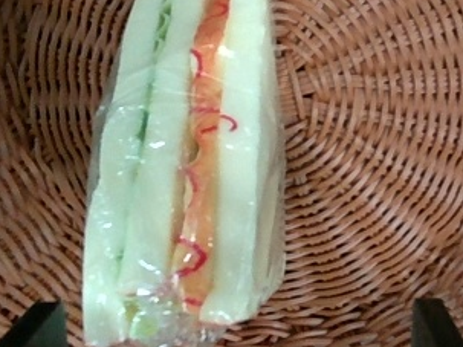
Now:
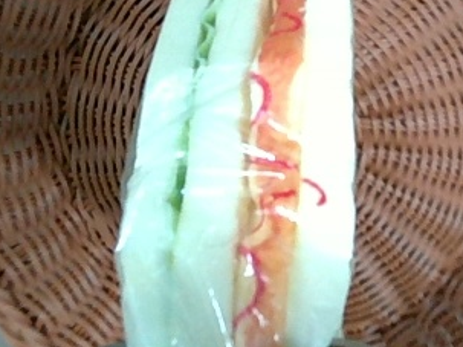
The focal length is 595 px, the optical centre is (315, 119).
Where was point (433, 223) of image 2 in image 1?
[424, 196]
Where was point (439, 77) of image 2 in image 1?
[442, 35]
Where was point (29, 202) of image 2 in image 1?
out of view
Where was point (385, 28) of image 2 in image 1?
out of view
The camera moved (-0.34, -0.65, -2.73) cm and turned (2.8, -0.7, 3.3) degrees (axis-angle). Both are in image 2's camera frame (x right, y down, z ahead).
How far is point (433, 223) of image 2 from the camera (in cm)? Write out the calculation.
Match in image 1: (424, 196)
Lens distortion: small
Without the rotation = (424, 196) rotated by (-2.8, 0.7, -3.3) degrees = (437, 219)
Parallax in x = 437 - 433 = 4 px, too small to triangulate
Estimated depth: about 28.5 cm
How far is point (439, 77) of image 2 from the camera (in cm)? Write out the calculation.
Match in image 1: (442, 35)
Lens distortion: small
Without the rotation = (442, 35) rotated by (-2.8, 0.7, -3.3) degrees = (445, 57)
Parallax in y = 57 - 77 = -20 px
Pixels from centre = 57 - 119 = -62 px
Depth = (focal length * move down - pixels from centre * move ahead) / parallax = (595 * (-0.65) - (-62) * (-2.73)) / (-20) = (-386.75 - 169.26) / (-20) = -556.01 / (-20) = 27.8 cm
